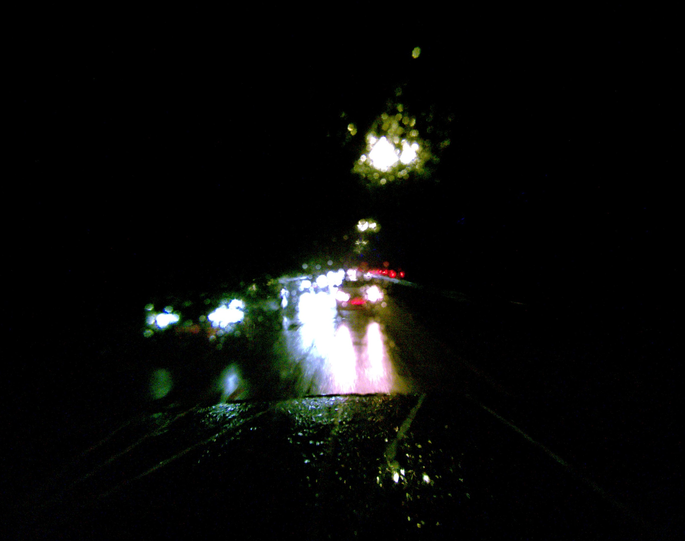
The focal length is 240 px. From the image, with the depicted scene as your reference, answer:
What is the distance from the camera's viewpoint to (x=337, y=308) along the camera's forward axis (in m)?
8.74

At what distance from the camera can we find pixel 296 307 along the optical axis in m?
11.4

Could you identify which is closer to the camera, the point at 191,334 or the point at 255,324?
the point at 191,334

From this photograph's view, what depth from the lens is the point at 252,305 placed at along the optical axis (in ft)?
20.2

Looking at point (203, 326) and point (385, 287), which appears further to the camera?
point (385, 287)

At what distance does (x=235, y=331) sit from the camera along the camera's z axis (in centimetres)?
523

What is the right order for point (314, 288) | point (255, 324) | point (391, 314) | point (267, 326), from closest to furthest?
point (255, 324)
point (267, 326)
point (391, 314)
point (314, 288)

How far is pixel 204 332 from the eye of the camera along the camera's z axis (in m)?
4.92

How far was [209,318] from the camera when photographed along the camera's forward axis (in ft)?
16.2

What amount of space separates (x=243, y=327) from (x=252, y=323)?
0.42 metres

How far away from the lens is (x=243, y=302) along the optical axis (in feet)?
20.2

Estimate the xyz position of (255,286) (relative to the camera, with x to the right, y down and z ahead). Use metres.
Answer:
(-2.58, 0.39, 7.04)

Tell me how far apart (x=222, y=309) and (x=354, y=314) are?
4.82 metres

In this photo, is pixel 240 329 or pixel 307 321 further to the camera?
pixel 307 321

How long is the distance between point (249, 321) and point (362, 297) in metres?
4.32

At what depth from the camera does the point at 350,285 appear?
8438mm

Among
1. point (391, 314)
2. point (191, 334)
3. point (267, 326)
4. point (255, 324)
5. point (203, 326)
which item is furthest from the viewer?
point (391, 314)

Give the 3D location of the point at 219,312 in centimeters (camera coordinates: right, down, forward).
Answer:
(-268, 83, 516)

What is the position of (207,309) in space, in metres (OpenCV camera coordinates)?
(-2.82, 0.75, 4.99)

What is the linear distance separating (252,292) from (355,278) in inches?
188

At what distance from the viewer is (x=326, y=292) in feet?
61.4

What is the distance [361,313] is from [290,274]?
5050 cm

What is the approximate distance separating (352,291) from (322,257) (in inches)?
2463
